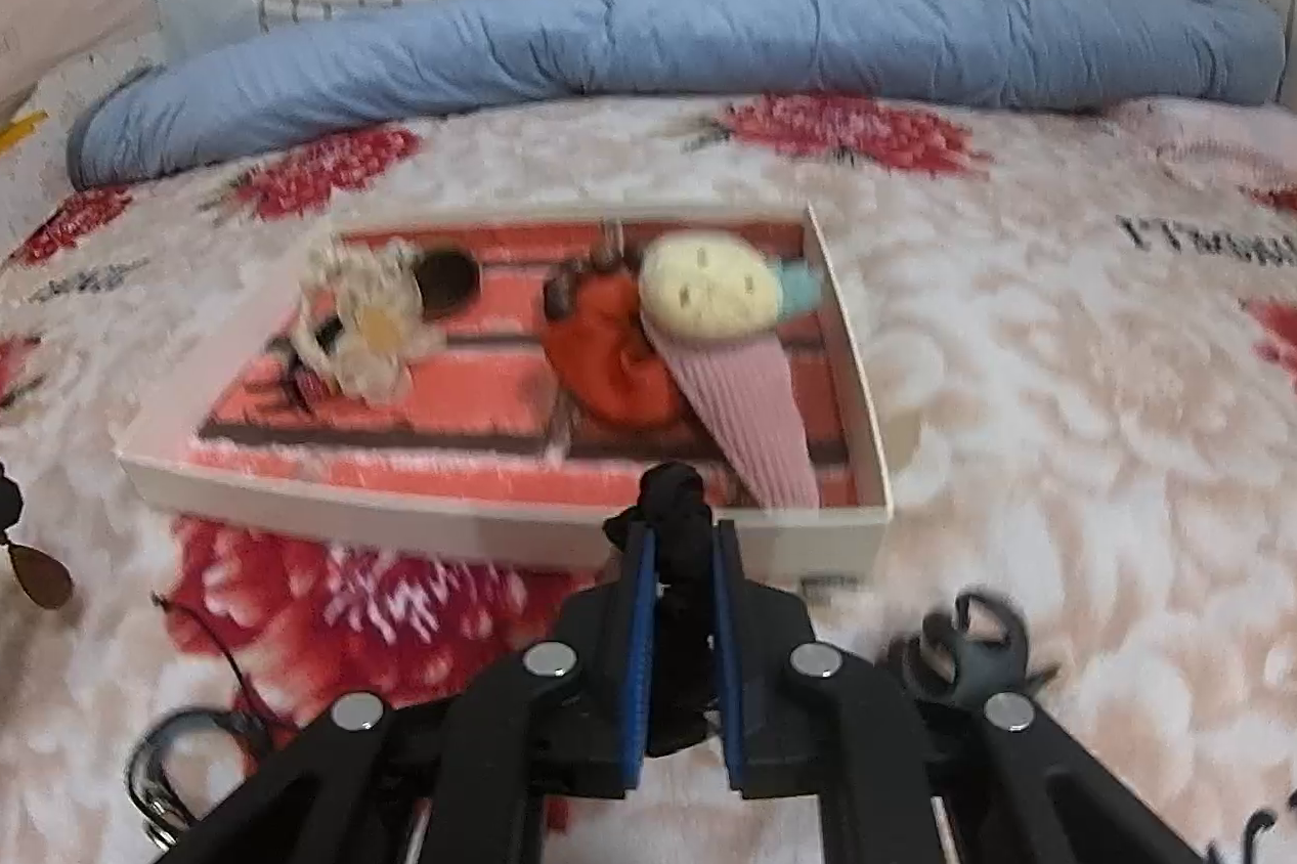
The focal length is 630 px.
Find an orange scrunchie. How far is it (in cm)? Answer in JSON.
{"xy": [600, 355], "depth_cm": 24.7}
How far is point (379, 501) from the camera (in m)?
0.193
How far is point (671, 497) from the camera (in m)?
0.126
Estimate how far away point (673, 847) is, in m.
0.137
